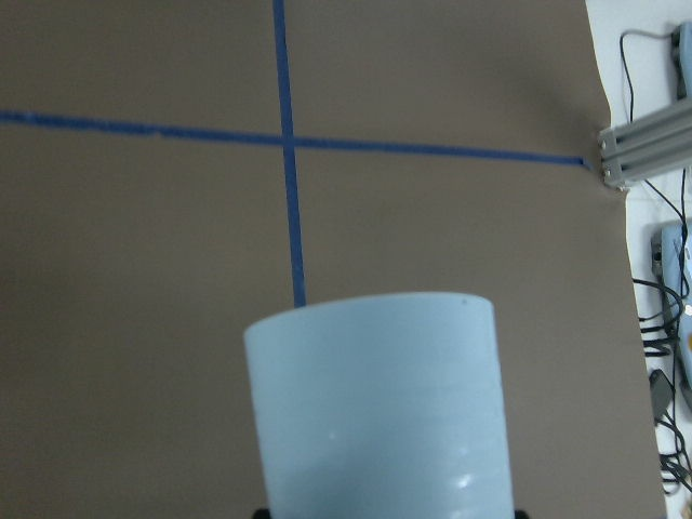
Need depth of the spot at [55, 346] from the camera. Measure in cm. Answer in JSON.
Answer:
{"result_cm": 32.5}
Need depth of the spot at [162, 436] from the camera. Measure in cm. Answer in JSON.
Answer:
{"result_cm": 34.3}
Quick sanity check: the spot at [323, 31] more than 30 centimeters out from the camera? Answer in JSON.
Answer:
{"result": true}
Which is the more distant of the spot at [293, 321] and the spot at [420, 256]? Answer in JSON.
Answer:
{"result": "spot at [420, 256]"}
